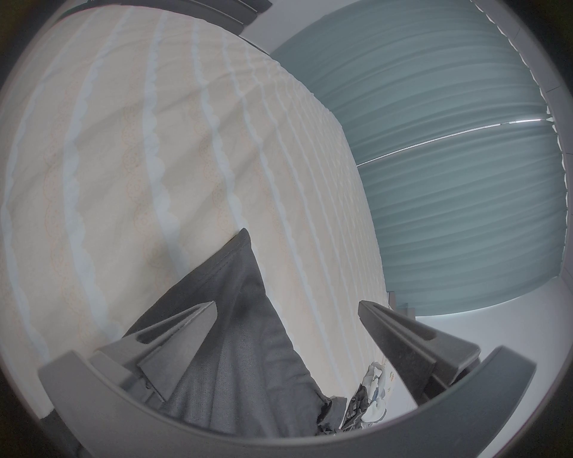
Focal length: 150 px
**Please report the distance between the lens and the point at (202, 170). In inches, please. Reply in plain English.**
The distance between the lens and the point at (202, 170) is 5.6 inches.

**What depth does the camera see the point at (192, 240) at in inches? Reply in plain English.**
The point at (192, 240) has a depth from the camera of 4.9 inches.

**Estimate the distance between the camera and the point at (282, 135). In inches, please. Reply in plain English.**
The distance from the camera to the point at (282, 135) is 11.0 inches.

**From where this photo was taken, how far away is the point at (249, 367) in inches? Reply in plain English.**
Looking through the camera, the point at (249, 367) is about 5.2 inches away.

**Next, the distance between the point at (202, 170) and the point at (192, 240). In inches, please. Reply in plain English.**
Straight-line distance, the point at (202, 170) to the point at (192, 240): 2.9 inches.

**Of the two, the point at (165, 281) and the point at (370, 151), which is closest to the camera? Reply in plain English.**
Of the point at (165, 281) and the point at (370, 151), the lower depth value goes to the point at (165, 281).

**What's the camera's distance to the point at (418, 221) in inches? Reply in plain English.**
The distance between the lens and the point at (418, 221) is 41.6 inches.

